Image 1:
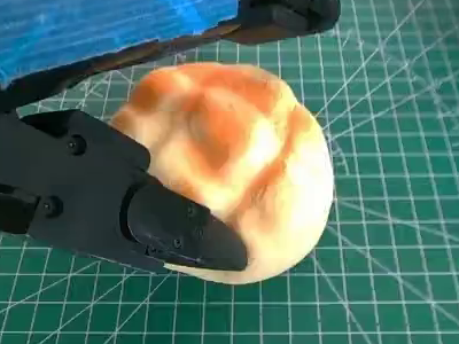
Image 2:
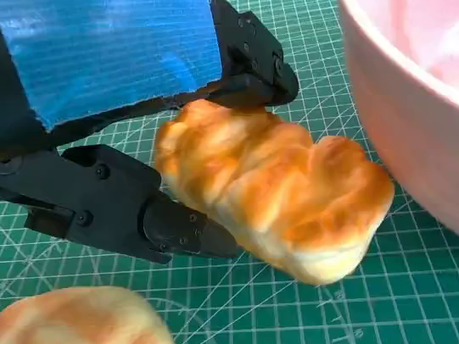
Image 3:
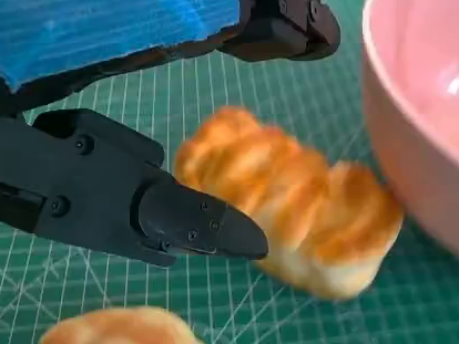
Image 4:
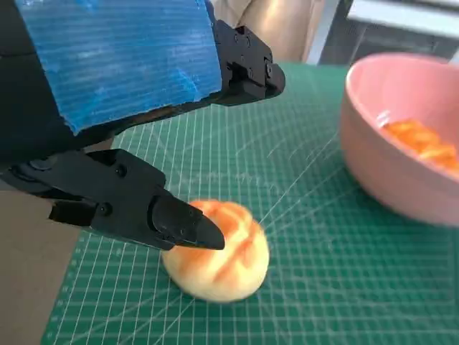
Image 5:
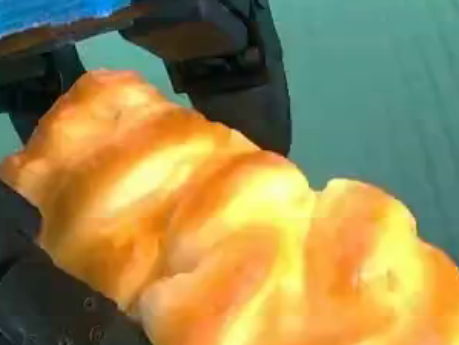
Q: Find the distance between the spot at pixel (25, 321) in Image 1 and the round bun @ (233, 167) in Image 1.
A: Just about 90 mm.
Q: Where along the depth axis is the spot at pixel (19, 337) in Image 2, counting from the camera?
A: Somewhere near 102 mm.
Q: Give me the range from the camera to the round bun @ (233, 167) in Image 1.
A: About 125 mm.
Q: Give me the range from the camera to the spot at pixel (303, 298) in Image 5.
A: 111 mm from the camera.
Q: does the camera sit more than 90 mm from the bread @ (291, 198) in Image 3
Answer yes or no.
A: yes
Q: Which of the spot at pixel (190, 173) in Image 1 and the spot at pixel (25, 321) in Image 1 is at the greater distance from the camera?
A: The spot at pixel (25, 321) in Image 1 is more distant.
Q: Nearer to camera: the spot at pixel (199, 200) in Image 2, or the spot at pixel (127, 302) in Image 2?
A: The spot at pixel (127, 302) in Image 2 is closest.
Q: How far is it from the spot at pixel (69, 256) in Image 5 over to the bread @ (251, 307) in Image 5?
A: Straight line: 34 mm.
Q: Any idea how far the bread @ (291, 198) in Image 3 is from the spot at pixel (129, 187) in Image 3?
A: Best guess: 108 mm.
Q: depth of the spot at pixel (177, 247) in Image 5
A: 111 mm, roughly.
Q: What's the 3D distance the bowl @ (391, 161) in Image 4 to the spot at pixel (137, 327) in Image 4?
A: Somewhere around 207 mm.
